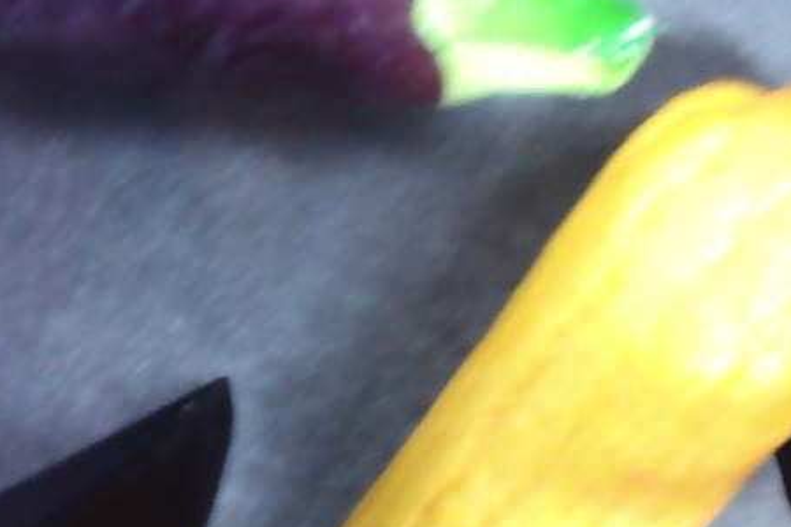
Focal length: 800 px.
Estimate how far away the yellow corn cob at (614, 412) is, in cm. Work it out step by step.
True span ≈ 3.8 cm
Edges: (494, 325), (731, 496)
Span in pixels = √((731 - 494)² + (496 - 325)²) = 292 px
Distance = focal length · true span / span in pixels = 800 · 3.8 / 292 = 10.4 cm
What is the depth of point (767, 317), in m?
0.096
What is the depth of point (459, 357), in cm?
14.4
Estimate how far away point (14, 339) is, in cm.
15.0
